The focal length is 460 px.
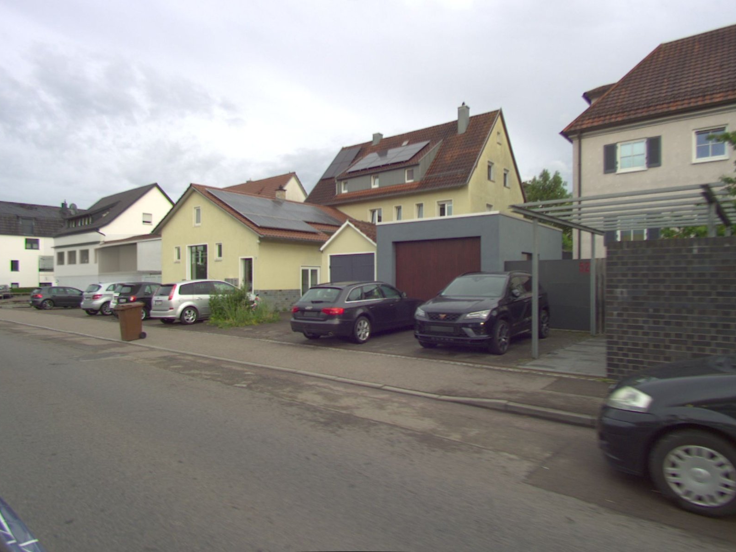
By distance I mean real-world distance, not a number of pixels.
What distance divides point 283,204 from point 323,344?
17213mm

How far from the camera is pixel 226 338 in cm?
1198

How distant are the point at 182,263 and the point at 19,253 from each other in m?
46.9

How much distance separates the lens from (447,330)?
8.90 meters

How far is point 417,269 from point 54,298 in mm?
25937

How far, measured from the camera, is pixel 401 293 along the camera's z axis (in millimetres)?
12480

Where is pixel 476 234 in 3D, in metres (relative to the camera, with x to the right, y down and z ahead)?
(3.28, -1.20, 13.95)

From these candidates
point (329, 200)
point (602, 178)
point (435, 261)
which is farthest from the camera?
point (329, 200)

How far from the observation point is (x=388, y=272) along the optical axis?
617 inches

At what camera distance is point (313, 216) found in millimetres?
26511

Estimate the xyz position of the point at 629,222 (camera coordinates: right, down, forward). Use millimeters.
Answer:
(6407, -1272, 11426)

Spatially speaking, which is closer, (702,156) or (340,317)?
(340,317)

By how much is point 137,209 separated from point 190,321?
3887 cm

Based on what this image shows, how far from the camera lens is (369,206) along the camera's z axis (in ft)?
101

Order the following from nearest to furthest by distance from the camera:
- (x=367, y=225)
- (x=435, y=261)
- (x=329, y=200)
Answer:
(x=435, y=261)
(x=367, y=225)
(x=329, y=200)

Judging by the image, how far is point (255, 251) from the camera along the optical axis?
69.0 ft

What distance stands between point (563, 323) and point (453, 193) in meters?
15.5

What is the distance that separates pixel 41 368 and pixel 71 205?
68677 millimetres

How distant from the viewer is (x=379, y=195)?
2955 centimetres

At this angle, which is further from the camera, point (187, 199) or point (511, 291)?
point (187, 199)

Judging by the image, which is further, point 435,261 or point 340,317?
point 435,261

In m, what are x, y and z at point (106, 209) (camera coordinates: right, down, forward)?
(-29.46, -7.33, 50.79)

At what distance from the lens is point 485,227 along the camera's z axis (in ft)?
44.3
